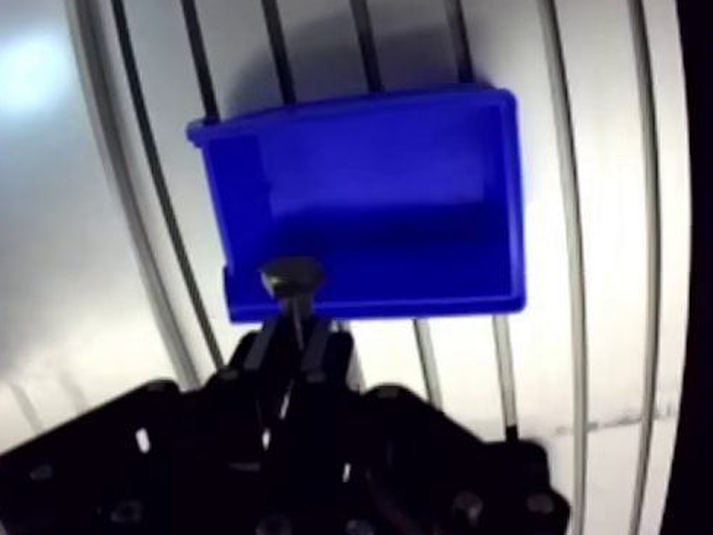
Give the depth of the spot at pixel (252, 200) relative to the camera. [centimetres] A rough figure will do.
Around 32 cm.
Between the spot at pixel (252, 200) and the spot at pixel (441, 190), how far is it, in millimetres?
Around 109 mm.
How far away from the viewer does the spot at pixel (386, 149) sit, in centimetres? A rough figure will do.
Around 31 cm.
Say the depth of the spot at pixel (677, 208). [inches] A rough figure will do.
Around 11 in.
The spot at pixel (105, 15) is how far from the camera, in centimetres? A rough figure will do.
Around 31 cm.
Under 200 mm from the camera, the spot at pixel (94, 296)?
No.
